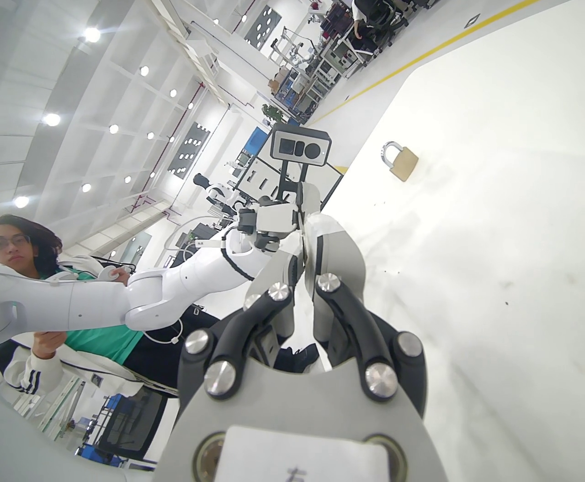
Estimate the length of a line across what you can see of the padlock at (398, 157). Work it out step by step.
Real size ~ 4.3 cm
Edge pixels: (390, 169), (407, 147)
Apparent size = sqrt((407 - 390)**2 + (169 - 147)**2) = 28 px
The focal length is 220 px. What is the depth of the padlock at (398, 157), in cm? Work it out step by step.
Distance = focal length * real size / apparent size = 220 * 4.3 / 28 = 33.8 cm
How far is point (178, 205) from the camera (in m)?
5.91
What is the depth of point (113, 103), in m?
3.70
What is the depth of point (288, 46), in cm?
534.7
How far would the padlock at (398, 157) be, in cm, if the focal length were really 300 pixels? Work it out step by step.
Distance = focal length * real size / apparent size = 300 * 4.3 / 28 = 46.1 cm
